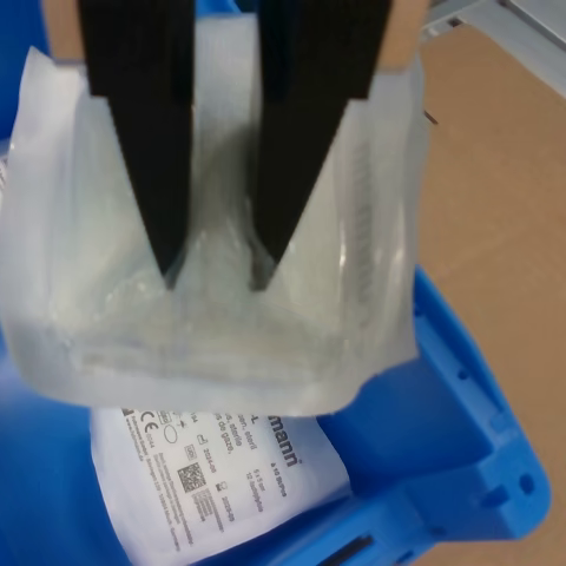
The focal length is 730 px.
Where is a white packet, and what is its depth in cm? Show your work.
Position in the image: (195, 484)
Edges: (100, 487), (348, 487)
Size in the image = 348 - 100 = 248 px
Real size ~ 8.9 cm
Depth = focal length * real size / size in the image = 730 * 8.9 / 248 = 26.2 cm
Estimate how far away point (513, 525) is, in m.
0.19
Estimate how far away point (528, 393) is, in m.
0.32
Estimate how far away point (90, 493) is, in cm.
28.1
